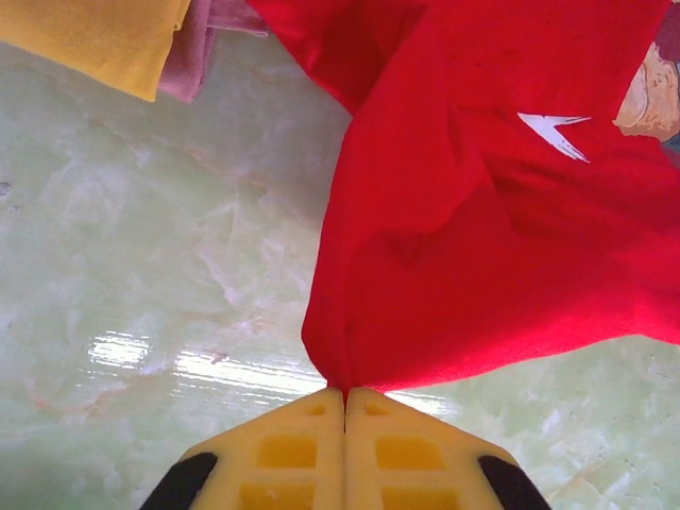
Q: Calculate the distance from the surface at (563,237) to the surface at (640,223). (Unit: metres) Roughly is fine.
A: About 0.05 m, straight-line.
Q: Less than 0.1 m from the camera: is that where the surface at (440,271) is? Reply YES or NO.
A: NO
Q: Estimate depth: the surface at (384,409). (Unit: metres) Roughly is fine.
A: It's roughly 0.08 m from the lens.
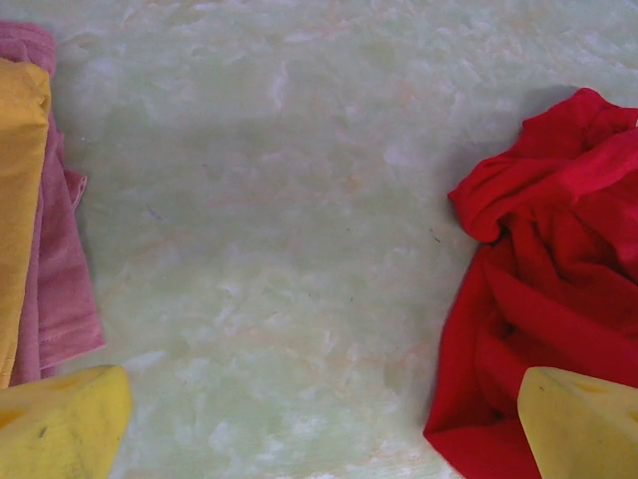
Q: Calculate the distance from the surface at (440,34) to the surface at (503,300). (Unit: metres) Roughly is fine.
A: About 0.23 m, straight-line.
Q: Less than 0.15 m from the camera: is that where the surface at (591,111) is? Reply YES or NO.
A: NO
Q: Estimate depth: the surface at (503,300). (Unit: metres) Roughly is fine.
A: It's roughly 0.25 m from the lens.
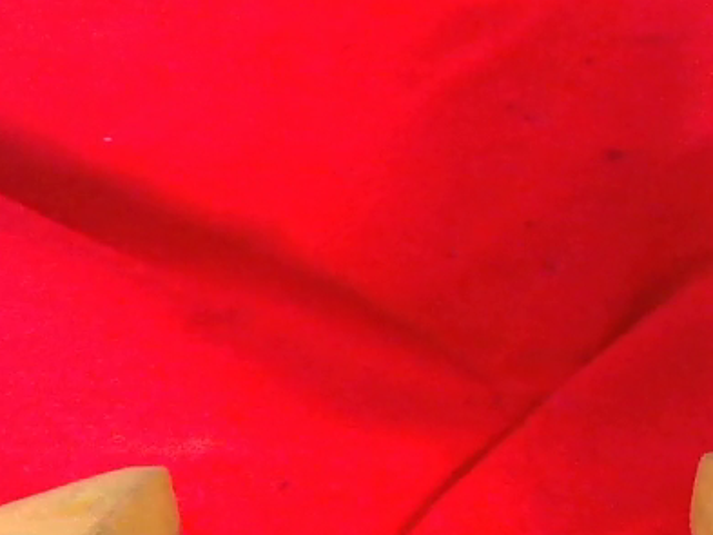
Q: Calculate the distance from the surface at (648,291) to the surface at (606,31). (Unit: metres) Roughly is fine.
A: About 0.06 m, straight-line.
Q: Less than 0.08 m from the camera: is that where the surface at (244,182) is? Reply YES or NO.
A: NO
Q: Estimate depth: the surface at (572,376). (Unit: metres) Roughly is fine.
A: It's roughly 0.16 m from the lens.
